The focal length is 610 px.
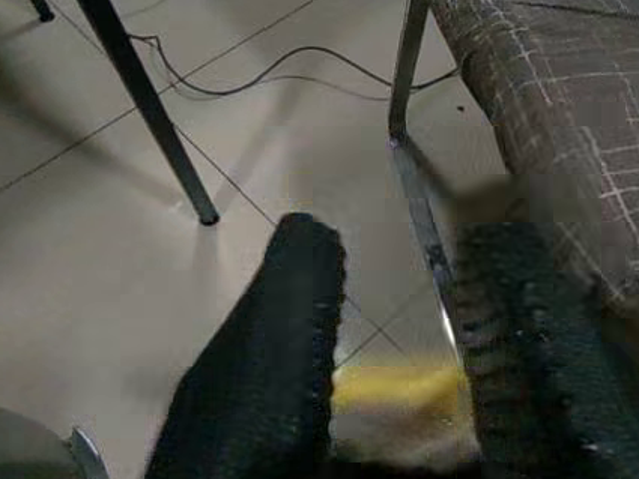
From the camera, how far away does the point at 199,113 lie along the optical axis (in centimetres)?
96.0

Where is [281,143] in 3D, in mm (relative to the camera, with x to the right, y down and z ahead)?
(-57, -145, 913)

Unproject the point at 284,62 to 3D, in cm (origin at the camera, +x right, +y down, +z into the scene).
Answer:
(-5.8, -29.2, 99.1)

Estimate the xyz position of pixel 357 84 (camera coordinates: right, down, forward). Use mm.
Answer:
(58, -246, 950)

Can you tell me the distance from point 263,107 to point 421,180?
0.279 meters

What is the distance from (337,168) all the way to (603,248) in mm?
559

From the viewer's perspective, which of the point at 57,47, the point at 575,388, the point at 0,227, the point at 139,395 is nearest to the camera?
the point at 575,388

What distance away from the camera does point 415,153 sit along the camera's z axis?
2.878ft

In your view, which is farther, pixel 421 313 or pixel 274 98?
pixel 274 98

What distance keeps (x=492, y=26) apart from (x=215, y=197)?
52.8 cm

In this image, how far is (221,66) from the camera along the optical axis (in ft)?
3.292

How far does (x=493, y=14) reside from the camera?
44.7cm

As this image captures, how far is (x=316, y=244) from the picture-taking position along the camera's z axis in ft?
0.291

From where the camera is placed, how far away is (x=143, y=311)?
81.2 centimetres

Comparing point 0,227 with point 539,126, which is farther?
point 0,227

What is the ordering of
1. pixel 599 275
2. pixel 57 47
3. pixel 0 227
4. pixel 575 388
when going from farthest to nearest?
pixel 57 47
pixel 0 227
pixel 599 275
pixel 575 388

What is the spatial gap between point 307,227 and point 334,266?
11mm

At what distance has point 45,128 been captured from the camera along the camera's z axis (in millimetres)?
981

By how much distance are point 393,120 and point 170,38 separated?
1.487 ft

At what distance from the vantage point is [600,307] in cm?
35.7

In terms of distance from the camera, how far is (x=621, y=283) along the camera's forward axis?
13.56 inches

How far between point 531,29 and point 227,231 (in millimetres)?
528

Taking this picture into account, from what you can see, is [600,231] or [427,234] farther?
[427,234]
